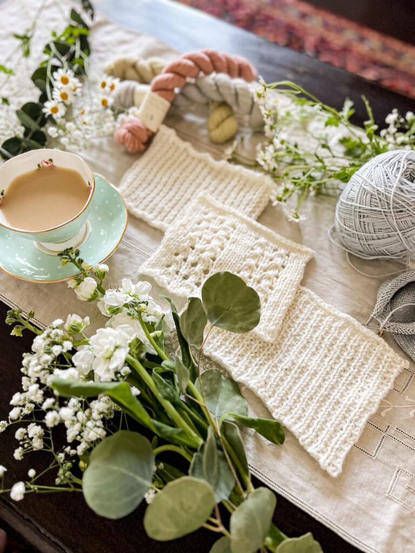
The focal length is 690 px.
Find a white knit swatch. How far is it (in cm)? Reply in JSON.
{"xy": [314, 375], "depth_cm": 70.0}
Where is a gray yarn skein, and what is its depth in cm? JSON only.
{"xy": [206, 96], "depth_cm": 82.3}
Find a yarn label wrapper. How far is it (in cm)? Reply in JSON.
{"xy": [153, 110], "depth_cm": 81.1}
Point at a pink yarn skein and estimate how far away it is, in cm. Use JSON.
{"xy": [177, 80], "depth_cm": 80.4}
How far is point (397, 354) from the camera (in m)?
0.712
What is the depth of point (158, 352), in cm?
65.8
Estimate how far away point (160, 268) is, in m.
0.747
